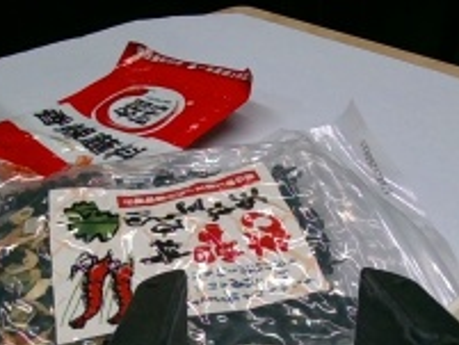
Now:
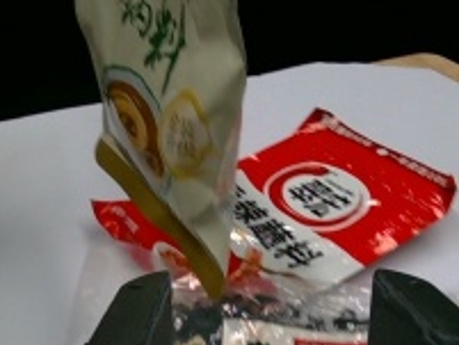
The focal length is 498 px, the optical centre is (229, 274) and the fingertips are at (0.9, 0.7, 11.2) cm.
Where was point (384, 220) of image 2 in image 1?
[197, 114]
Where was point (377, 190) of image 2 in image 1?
[190, 95]
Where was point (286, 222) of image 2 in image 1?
[113, 134]
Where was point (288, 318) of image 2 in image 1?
[112, 185]
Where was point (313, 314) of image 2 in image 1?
[136, 180]
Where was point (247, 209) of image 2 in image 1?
[76, 130]
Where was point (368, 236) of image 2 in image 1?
[184, 128]
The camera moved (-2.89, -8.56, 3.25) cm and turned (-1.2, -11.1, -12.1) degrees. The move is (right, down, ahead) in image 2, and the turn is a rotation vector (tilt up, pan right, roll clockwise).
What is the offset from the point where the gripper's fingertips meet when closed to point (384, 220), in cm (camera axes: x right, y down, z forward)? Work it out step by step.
Match in image 1: (197, 114)
Lens distortion: small
Corrected for the turn = (197, 114) rotated by (1.2, 11.1, 12.1) degrees = (330, 107)
Disparity in y = 107 - 220 = -113 px
Pixels from centre = 107 - 274 = -167 px
Depth = (focal length · move down - pixels from centre · move ahead) / disparity = (498 · (-8.56) - (-167) · 3.25) / (-113) = (-4262.88 - (-542.75)) / (-113) = -3720.13 / (-113) = 32.9 cm
Right of the camera = (x - centre x) · depth / focal length = (384 - 229) · 32.9 / 498 = 10.2 cm
Down from the camera = (y - centre y) · depth / focal length = (220 - 274) · 32.9 / 498 = -3.6 cm
From the fingertips = (right, down, depth) - fingertips = (10.2, -3.6, 32.9) - (0.9, 0.7, 11.2) = (9.3, -4.3, 21.7) cm
Is that point where the fingertips would close? no
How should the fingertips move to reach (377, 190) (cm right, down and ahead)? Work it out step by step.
Match in image 1: (190, 95)
Lens distortion: small
Corrected for the turn = (190, 95) rotated by (1.2, 11.1, 12.1) degrees = (327, 87)
Disparity in y = 87 - 190 = -103 px
Pixels from centre = 87 - 274 = -187 px
Depth = (focal length · move down - pixels from centre · move ahead) / disparity = (498 · (-8.56) - (-187) · 3.25) / (-103) = (-4262.88 - (-607.75)) / (-103) = -3655.13 / (-103) = 35.5 cm
Right of the camera = (x - centre x) · depth / focal length = (377 - 229) · 35.5 / 498 = 10.6 cm
Down from the camera = (y - centre y) · depth / focal length = (190 - 274) · 35.5 / 498 = -6.0 cm
From the fingertips = (right, down, depth) - fingertips = (10.6, -6.0, 35.5) - (0.9, 0.7, 11.2) = (9.7, -6.7, 24.3) cm
Is that point where the fingertips would close? no
